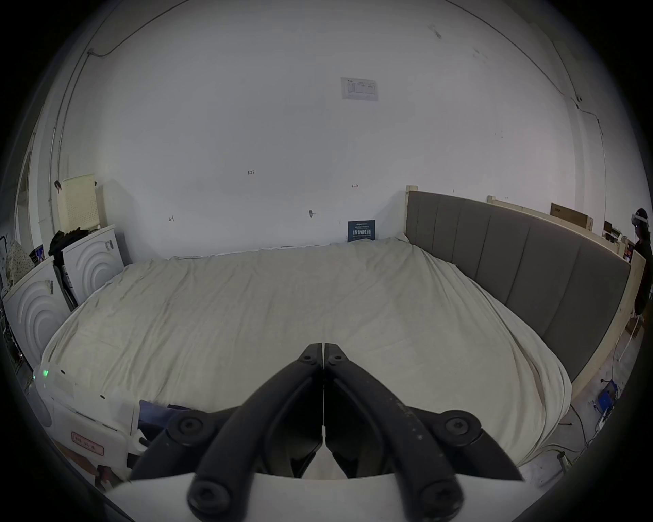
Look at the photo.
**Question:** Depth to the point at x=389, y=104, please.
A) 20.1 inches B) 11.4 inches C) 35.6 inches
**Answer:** C

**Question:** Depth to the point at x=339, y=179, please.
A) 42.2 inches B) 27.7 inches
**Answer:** A

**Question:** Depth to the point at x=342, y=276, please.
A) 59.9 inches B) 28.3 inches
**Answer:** B

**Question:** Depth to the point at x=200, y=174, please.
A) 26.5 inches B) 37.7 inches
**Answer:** B

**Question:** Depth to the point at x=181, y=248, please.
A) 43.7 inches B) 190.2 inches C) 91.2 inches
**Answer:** A

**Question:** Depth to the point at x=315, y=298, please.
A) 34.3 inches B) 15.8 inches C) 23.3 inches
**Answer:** C

